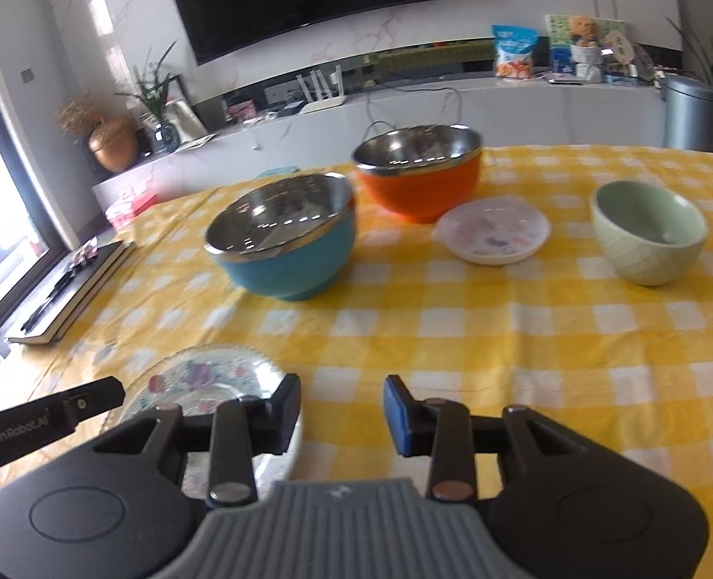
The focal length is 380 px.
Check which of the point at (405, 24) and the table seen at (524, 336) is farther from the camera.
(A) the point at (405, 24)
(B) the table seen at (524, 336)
(A) the point at (405, 24)
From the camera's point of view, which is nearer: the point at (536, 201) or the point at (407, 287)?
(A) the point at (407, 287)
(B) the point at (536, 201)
(A) the point at (407, 287)
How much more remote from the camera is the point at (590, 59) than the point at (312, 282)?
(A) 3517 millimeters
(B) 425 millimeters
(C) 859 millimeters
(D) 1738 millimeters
(C) 859 millimeters
